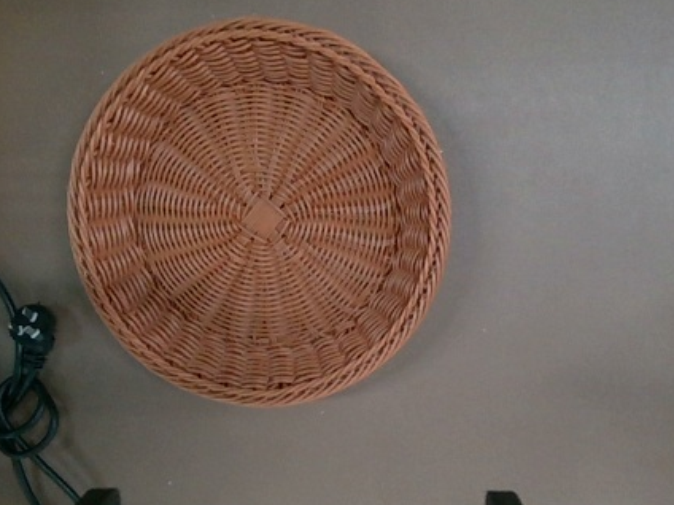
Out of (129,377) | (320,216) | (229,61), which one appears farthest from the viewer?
(129,377)

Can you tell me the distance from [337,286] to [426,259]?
8.8cm

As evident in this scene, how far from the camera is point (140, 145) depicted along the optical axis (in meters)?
0.505

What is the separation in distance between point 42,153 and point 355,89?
27.0 cm

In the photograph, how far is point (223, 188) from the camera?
51.6cm

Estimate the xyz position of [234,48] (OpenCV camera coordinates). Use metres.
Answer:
(-0.075, -0.150, 0.470)

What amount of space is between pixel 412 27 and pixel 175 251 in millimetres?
265

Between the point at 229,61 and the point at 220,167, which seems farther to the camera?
the point at 220,167

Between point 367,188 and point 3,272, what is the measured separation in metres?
0.325

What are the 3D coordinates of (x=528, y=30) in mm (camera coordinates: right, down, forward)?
(152, -175, 499)

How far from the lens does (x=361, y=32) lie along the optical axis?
1.658 feet

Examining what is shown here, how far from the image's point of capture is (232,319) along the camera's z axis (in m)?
0.525

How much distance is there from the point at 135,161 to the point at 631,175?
0.405 meters

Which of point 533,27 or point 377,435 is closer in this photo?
point 533,27

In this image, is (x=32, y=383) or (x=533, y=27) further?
(x=32, y=383)

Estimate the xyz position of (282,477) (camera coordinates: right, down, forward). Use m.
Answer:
(-0.050, 0.206, 0.551)

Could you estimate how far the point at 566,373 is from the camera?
0.527 m

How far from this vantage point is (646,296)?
0.516 metres

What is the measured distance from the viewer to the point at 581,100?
50.2 cm

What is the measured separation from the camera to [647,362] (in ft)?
1.715

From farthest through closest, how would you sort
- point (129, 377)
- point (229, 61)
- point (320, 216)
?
point (129, 377) > point (320, 216) > point (229, 61)

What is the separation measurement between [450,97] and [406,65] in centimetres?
4.4

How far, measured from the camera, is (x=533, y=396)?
1.741 ft
